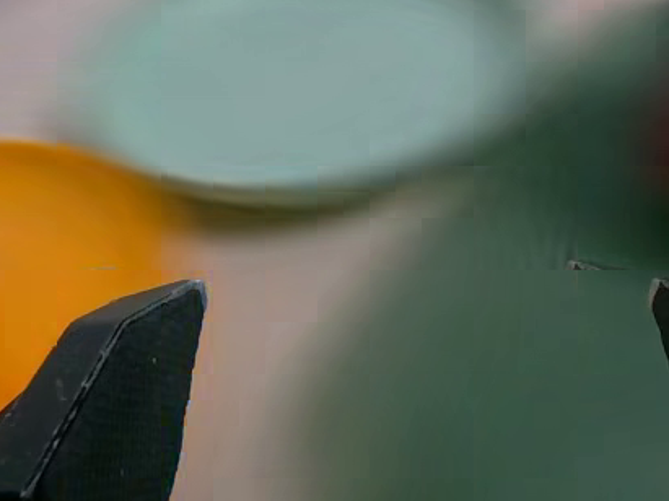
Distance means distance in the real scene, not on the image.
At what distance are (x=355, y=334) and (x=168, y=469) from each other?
0.103 m

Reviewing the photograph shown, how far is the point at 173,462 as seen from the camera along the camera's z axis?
86 millimetres

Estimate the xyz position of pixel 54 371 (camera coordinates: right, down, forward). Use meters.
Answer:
(-0.029, 0.013, 0.069)

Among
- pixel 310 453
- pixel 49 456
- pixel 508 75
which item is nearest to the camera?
pixel 49 456

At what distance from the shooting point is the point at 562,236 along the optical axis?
196 millimetres

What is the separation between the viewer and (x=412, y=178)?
0.224m

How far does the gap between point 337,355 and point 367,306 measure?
1.9 centimetres

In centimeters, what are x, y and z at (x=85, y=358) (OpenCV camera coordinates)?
(-2.6, 1.2, 7.0)

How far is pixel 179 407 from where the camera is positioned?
0.090 metres

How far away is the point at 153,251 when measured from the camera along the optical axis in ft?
0.706

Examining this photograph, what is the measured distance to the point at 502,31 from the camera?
0.920 feet

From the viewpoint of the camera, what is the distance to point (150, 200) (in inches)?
9.04

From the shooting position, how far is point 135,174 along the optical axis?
23.5 centimetres

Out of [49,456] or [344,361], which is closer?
[49,456]

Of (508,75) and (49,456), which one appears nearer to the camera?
(49,456)

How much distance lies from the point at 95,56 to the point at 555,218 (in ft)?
0.725

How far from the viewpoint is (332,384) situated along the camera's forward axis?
173 mm

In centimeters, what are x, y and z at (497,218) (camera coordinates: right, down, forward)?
(5.3, -1.0, 20.5)

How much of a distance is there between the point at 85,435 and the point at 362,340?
0.121 meters

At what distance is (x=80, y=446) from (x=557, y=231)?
166mm

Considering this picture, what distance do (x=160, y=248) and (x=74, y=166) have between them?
5.0 centimetres

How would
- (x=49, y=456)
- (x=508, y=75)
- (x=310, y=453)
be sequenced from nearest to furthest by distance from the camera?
(x=49, y=456)
(x=310, y=453)
(x=508, y=75)
